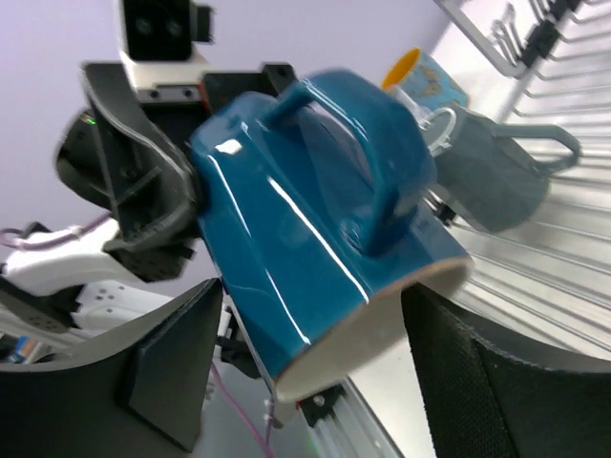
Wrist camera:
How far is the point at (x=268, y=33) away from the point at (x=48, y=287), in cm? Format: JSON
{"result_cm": 56.5}
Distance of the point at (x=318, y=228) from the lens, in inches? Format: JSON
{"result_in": 4.5}
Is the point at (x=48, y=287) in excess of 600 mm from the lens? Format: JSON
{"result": false}
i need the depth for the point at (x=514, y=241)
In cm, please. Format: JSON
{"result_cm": 39.2}
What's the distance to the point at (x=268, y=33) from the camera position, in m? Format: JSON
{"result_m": 0.704}
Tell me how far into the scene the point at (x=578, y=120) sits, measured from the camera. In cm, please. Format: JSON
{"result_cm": 40.0}
